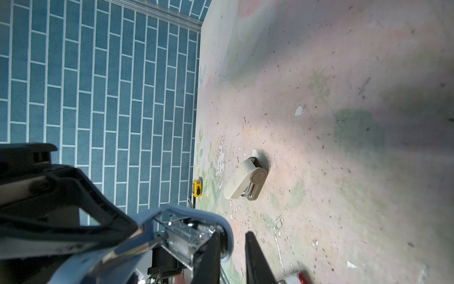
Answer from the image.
Question: Width of the stapler at (245, 184) please.
Answer: 44 millimeters

Question: Report the depth value at the stapler at (245, 184).
Answer: 224 millimeters

